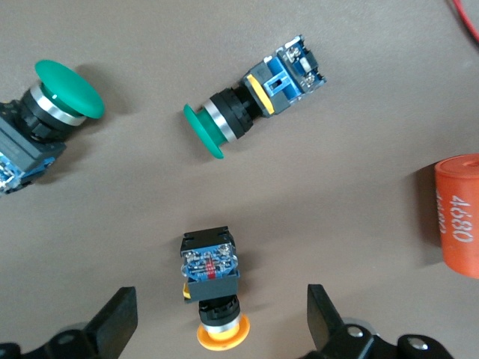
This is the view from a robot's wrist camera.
Operator: Would a block dropped immediately to the image-left of the orange cylinder near (456, 172) crowd the space between the orange cylinder near (456, 172) and the green-capped button near (65, 87)?
Robot: Yes.
Operator: For someone standing in front of the camera and facing it, is the green-capped button near (65, 87) to their right or left?
Robot: Right.
